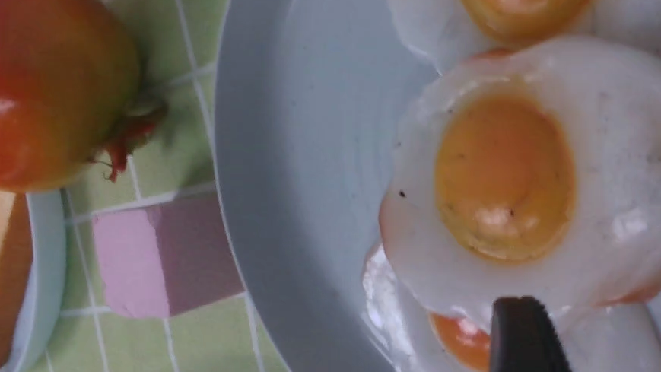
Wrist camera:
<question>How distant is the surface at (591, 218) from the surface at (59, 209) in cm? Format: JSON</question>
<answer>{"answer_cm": 23.3}</answer>
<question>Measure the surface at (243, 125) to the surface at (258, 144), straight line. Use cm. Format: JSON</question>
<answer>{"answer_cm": 0.8}</answer>
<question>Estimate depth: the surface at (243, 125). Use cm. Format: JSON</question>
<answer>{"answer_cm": 22.2}</answer>
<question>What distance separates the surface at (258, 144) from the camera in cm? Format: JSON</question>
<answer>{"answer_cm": 22.4}</answer>
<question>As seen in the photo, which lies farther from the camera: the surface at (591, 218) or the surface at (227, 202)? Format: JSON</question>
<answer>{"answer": "surface at (227, 202)"}</answer>
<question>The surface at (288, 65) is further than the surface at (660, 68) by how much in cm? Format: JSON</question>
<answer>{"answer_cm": 7.8}</answer>
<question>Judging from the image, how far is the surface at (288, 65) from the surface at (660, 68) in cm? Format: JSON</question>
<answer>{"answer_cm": 11.4}</answer>
